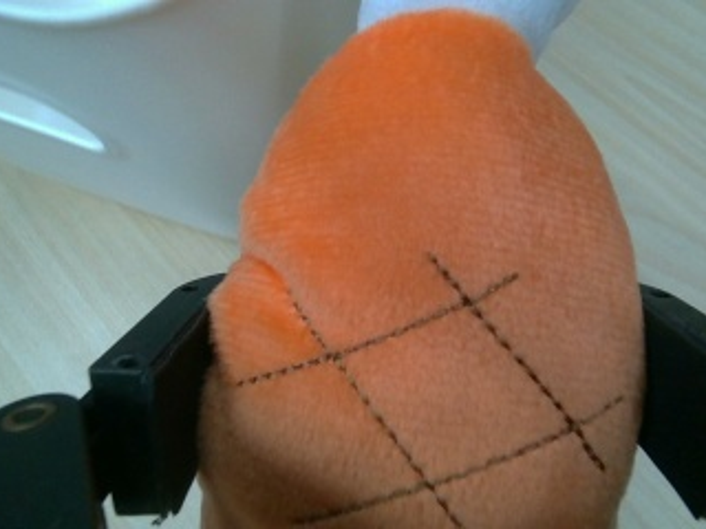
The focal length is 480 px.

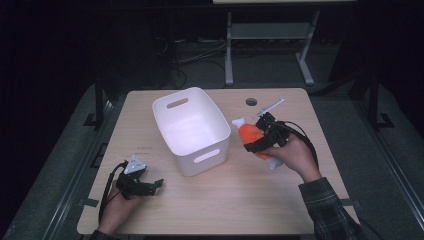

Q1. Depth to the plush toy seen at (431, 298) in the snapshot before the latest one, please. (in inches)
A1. 2.3 in.

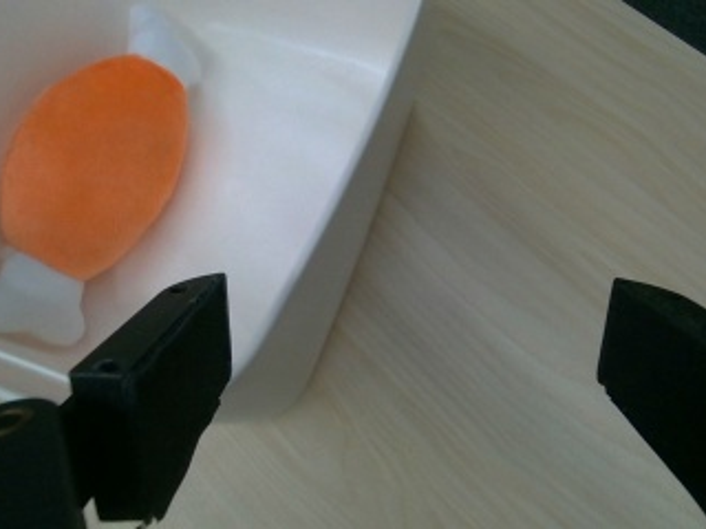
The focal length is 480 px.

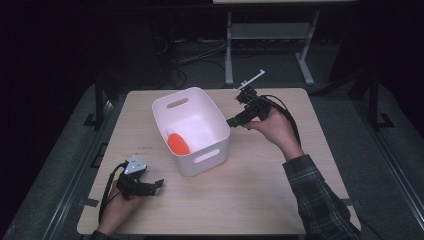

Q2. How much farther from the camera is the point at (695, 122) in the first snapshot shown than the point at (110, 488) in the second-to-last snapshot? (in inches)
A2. 6.8 in.

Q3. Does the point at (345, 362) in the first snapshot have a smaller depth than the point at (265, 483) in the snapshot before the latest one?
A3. Yes.

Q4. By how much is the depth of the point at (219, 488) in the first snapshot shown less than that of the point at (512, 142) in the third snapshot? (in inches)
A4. 9.3 in.

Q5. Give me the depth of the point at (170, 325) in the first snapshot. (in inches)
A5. 3.0 in.

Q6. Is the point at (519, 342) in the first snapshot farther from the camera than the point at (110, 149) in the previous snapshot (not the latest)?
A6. No.

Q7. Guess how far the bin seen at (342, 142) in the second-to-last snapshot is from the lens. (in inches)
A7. 12.1 in.

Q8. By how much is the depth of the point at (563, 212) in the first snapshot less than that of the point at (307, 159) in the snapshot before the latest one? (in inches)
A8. 9.6 in.

